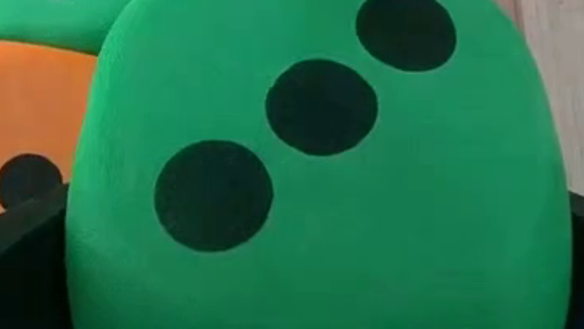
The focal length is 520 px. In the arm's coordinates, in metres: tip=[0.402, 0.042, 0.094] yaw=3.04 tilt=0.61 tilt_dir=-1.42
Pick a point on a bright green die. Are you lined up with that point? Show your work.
Bright green die: at (318, 157)
Spot straight below the gripper: (305, 189)
Error right in the picture: about 0.005 m
Error up in the picture: about 0.002 m
Picture right, in the arm's axes = (cos(yaw), sin(yaw)) = (cos(3.04), sin(3.04)) = (-0.995, 0.101)
Picture up, in the arm's axes = (-sin(yaw), cos(yaw)) = (-0.101, -0.995)
Move = error right * picture right + error up * picture up = 0.005 * (-0.995, 0.101) + 0.002 * (-0.101, -0.995) = (-0.005, -0.001) m
New position = tip + move = (0.402, 0.042) + (-0.005, -0.001) = (0.397, 0.041) m
Length of the move = sqrt((-0.005)^2 + (-0.001)^2) = 0.005 m
Lined up (within 0.02 m)? 0.005 < 0.02, so yes
